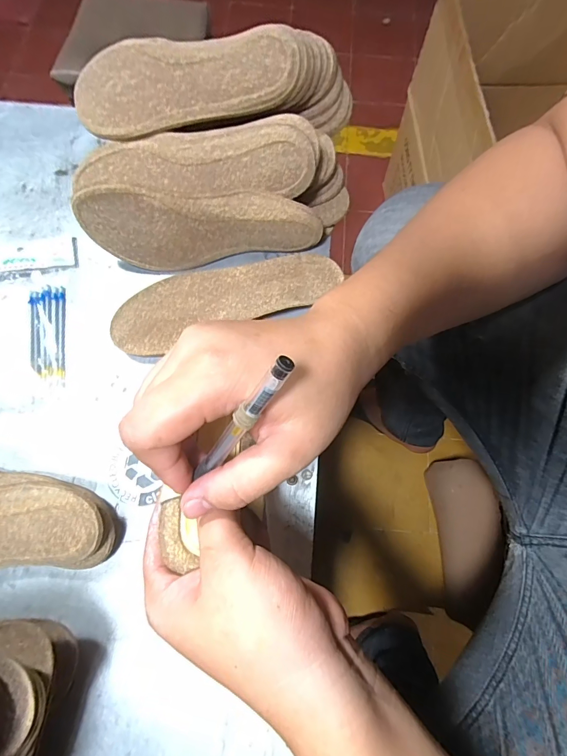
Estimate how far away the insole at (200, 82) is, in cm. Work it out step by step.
Opposite edges: (73, 100), (298, 57)
True size ≈ 22.0 cm
Size in pixels = √((298 - 73)² + (100 - 57)²) = 229 px
Focal length ≈ 380 px
Depth = focal length · true size / size in pixels = 380 · 22.0 / 229 = 36.5 cm
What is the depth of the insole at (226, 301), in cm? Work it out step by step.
Opposite edges: (110, 336), (334, 262)
True size ≈ 24.9 cm
Size in pixels = √((334 - 110)² + (336 - 262)²) = 236 px
Depth = focal length · true size / size in pixels = 380 · 24.9 / 236 = 40.1 cm
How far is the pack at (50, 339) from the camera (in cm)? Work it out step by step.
Opposite edges: (47, 286), (47, 380)
True size ≈ 9.6 cm
Size in pixels = 380 - 286 = 94 px
Depth = focal length · true size / size in pixels = 380 · 9.6 / 94 = 38.8 cm
